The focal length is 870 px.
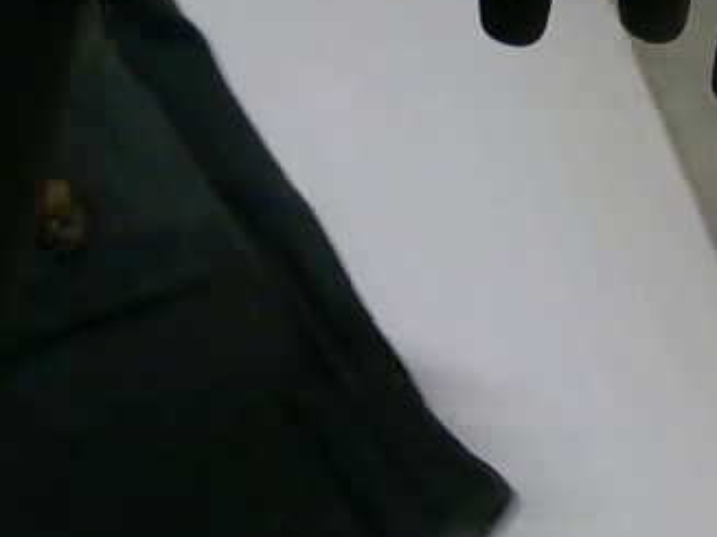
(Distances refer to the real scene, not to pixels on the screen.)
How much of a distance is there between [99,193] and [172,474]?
8.6cm

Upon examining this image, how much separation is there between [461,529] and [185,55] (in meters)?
0.188

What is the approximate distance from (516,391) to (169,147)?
0.163 metres

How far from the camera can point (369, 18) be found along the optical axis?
1.425ft

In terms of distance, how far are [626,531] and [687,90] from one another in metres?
0.431

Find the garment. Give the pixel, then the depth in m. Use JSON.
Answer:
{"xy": [53, 487], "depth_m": 0.203}

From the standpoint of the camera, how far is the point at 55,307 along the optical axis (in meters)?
0.230

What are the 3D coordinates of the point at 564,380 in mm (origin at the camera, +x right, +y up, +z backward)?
(92, -50, -377)

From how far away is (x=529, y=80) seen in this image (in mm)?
527

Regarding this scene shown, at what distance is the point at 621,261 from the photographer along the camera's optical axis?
0.483 metres

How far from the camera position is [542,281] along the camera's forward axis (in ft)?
1.340

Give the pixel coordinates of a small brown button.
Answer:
(53,218)

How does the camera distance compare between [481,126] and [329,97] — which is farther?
[481,126]

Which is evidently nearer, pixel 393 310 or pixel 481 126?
pixel 393 310

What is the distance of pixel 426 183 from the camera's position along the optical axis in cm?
38.7

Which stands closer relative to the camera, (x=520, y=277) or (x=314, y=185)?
(x=314, y=185)

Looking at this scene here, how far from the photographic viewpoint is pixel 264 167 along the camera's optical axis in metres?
0.312

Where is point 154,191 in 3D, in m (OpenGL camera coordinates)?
(-0.060, 0.022, -0.273)

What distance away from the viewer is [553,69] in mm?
568
